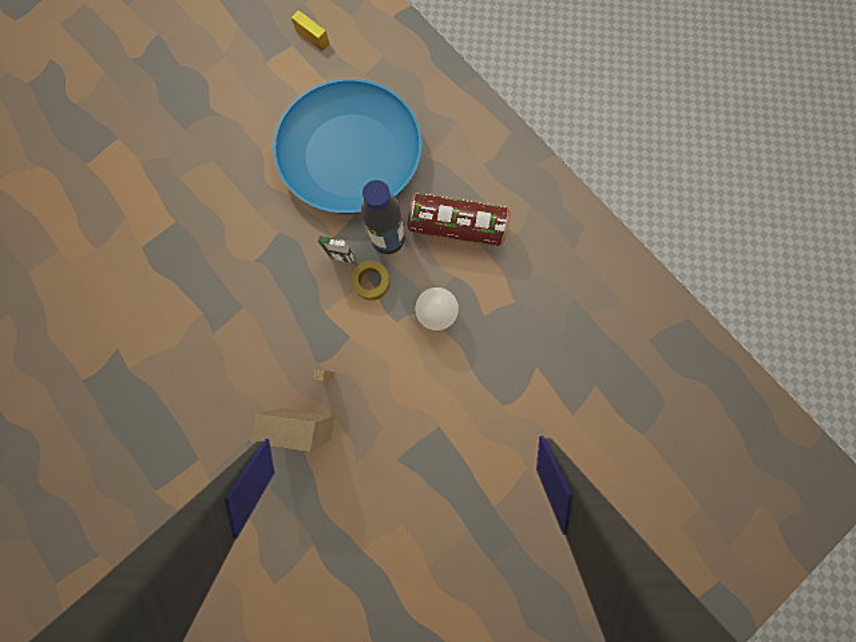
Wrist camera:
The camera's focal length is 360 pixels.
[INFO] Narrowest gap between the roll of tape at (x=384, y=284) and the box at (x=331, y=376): 4.3 inches
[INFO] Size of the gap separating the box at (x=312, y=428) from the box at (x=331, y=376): 1.7 inches
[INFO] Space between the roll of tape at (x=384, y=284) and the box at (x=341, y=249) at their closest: 0.5 inches
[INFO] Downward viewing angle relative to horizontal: 80°
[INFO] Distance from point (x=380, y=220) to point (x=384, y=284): 3.9 inches
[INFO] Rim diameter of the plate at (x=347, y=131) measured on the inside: 8.0 inches
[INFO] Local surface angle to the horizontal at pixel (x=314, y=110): 31°
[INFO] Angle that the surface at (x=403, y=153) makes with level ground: 24°
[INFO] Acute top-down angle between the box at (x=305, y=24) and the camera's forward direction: 52°
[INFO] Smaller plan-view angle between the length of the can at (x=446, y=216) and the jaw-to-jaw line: 10°
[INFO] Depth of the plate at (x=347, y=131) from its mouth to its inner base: 1.0 inches
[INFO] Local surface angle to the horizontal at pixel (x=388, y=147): 1°
